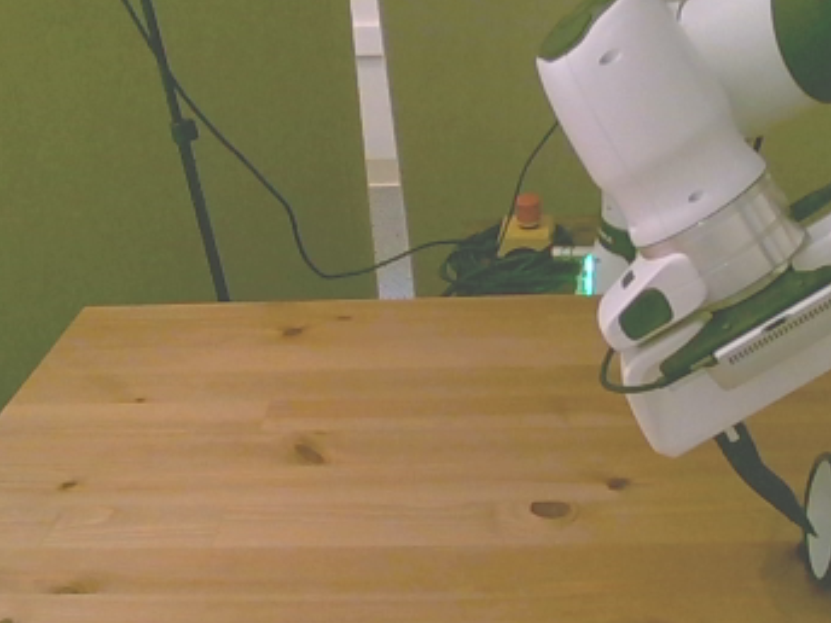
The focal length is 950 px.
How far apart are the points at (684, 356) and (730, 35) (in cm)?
18.3
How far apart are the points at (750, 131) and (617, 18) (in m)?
0.13
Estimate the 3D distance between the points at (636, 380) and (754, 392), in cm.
7.1
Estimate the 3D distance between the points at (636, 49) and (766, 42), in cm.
8.3
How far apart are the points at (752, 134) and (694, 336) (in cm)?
13.2
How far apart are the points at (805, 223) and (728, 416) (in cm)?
12.2
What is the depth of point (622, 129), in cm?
49.6
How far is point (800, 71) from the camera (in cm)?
51.6
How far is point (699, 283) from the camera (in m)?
0.52
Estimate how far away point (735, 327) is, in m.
0.55
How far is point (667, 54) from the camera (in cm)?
48.8
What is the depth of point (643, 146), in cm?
49.6
